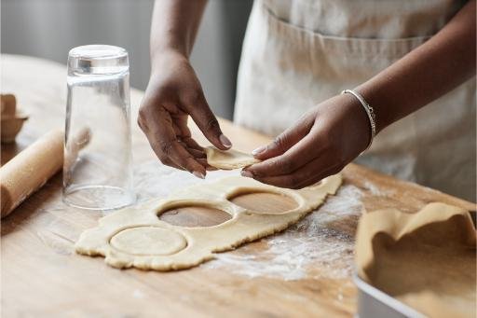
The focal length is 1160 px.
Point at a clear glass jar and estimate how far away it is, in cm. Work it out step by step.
Position in the image: (97, 129)
Opposite edges: (97, 209), (99, 45)
Apparent size = √((99 − 97)² + (209 − 45)²) = 164 px
Actual size ≈ 16.3 cm
Distance = focal length × actual size ÷ apparent size = 1160 × 16.3 ÷ 164 = 115.3 cm
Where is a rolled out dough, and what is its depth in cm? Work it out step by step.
Position in the image: (195, 241)
Opposite edges: (77, 251), (340, 184)
Apparent size = √((340 − 77)² + (251 − 184)²) = 271 px
Actual size ≈ 24.7 cm
Distance = focal length × actual size ÷ apparent size = 1160 × 24.7 ÷ 271 = 105.7 cm
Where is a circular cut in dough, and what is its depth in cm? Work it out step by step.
Position in the image: (148, 241)
Opposite edges: (110, 241), (186, 241)
Apparent size = 186 − 110 = 76 px
Actual size ≈ 6.8 cm
Distance = focal length × actual size ÷ apparent size = 1160 × 6.8 ÷ 76 = 103.8 cm
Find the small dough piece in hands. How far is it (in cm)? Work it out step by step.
Position in the image: (228, 159)
Opposite edges: (207, 156), (259, 161)
Apparent size = √((259 − 207)² + (161 − 156)²) = 52 px
Actual size ≈ 5.0 cm
Distance = focal length × actual size ÷ apparent size = 1160 × 5.0 ÷ 52 = 111.5 cm
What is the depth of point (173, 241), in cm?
104.4
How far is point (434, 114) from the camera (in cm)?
127.2
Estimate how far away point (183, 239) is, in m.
1.049
